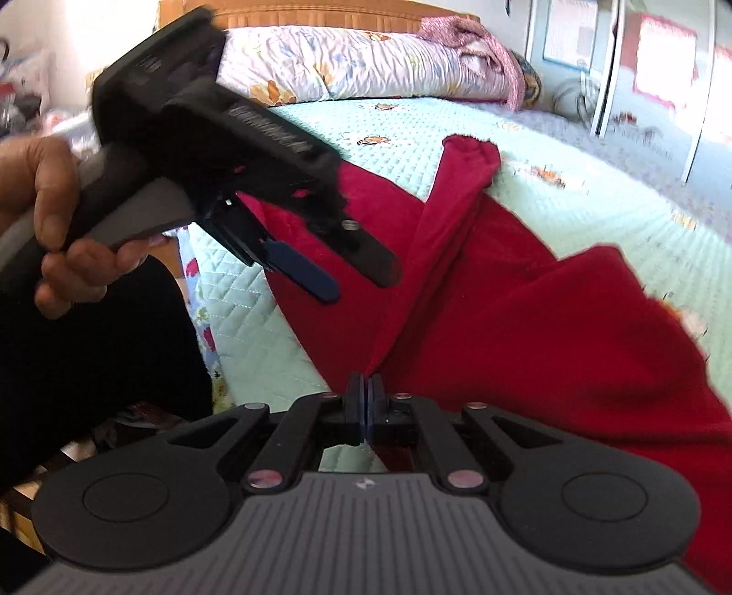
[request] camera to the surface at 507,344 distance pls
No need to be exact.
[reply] 0.18 m
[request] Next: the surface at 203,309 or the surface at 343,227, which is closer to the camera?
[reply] The surface at 343,227
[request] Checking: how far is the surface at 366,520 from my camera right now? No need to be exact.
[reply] 0.05 m
